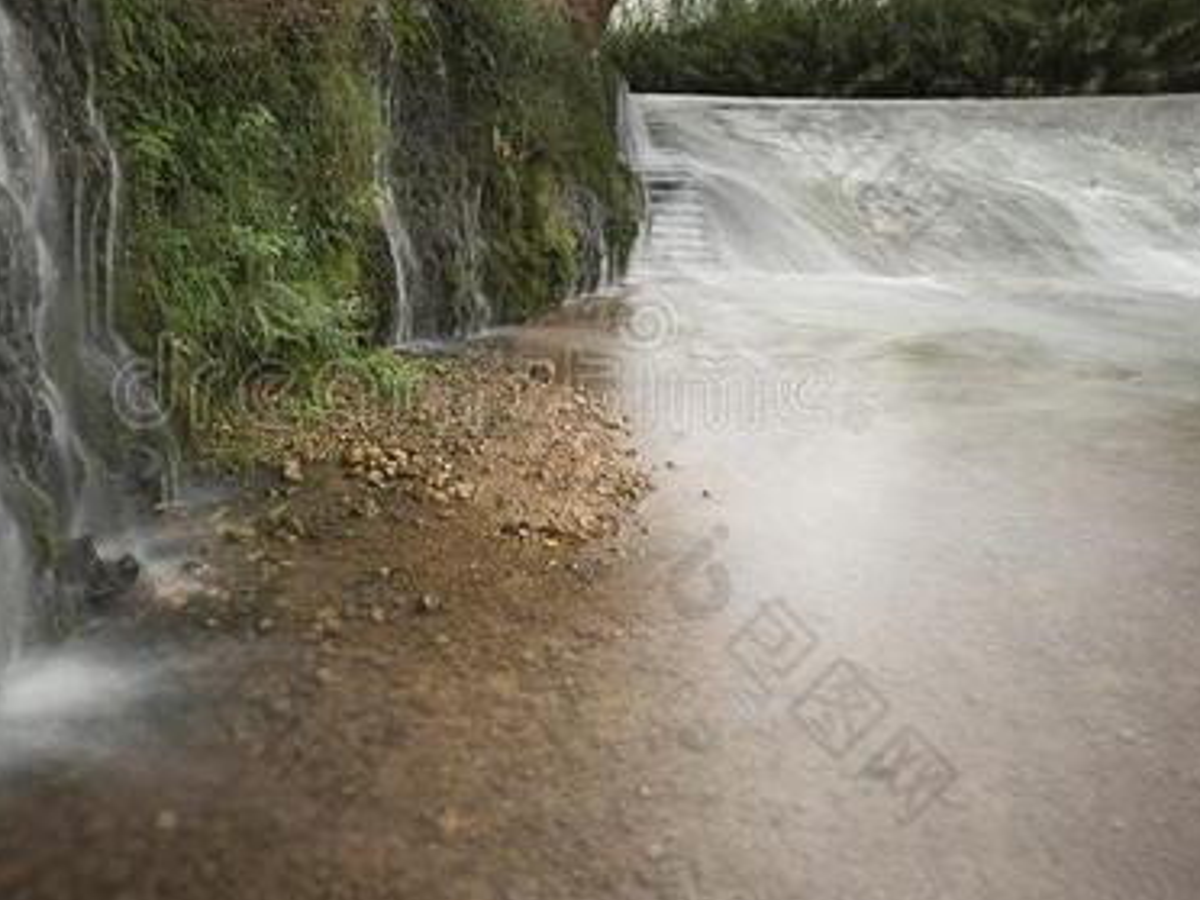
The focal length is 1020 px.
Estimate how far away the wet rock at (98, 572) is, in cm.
261.3
